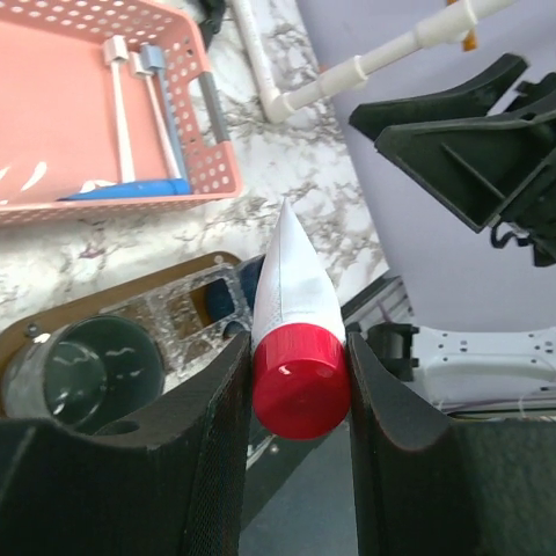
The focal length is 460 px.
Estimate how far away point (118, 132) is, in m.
0.48
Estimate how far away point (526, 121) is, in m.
0.24
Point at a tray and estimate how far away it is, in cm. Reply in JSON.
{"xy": [125, 301], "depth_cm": 39.6}
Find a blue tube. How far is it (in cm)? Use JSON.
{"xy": [153, 188], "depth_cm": 46.9}
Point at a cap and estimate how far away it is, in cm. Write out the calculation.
Pixel: (300, 381)
Endpoints: (301, 323), (301, 439)
Size in the image = 439 − 323 = 116 px
Real size ≈ 3.2 cm
Distance = focal length × real size / size in the image = 460 × 3.2 / 116 = 12.7 cm
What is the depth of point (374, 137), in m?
0.29
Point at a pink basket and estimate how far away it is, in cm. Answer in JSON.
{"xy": [30, 95], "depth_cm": 42.4}
